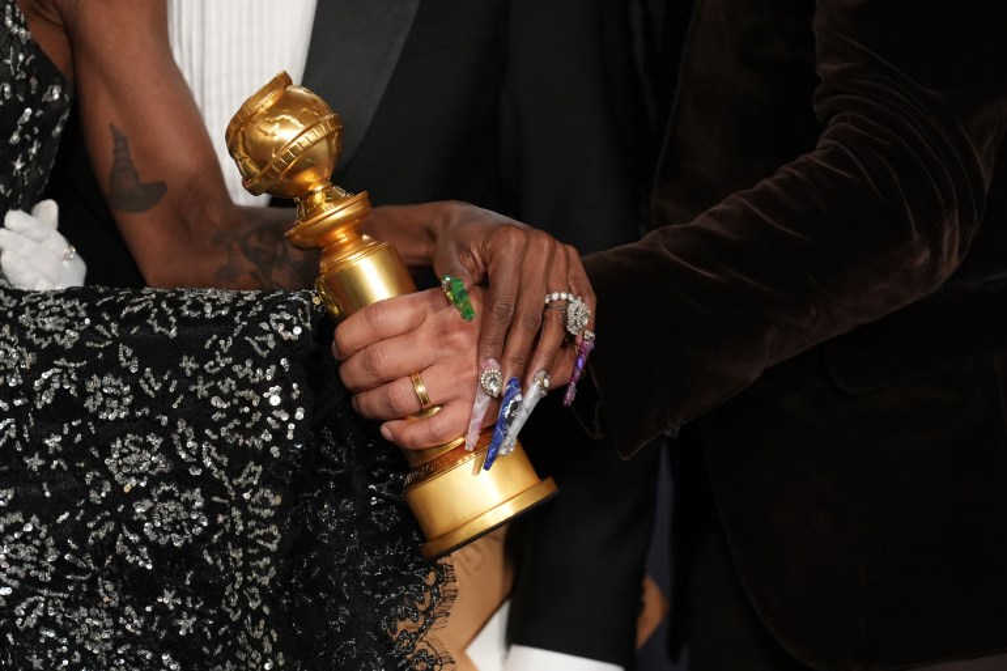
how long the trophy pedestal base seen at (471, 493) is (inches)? 3.5 inches
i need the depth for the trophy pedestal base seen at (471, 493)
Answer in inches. 44.8 inches
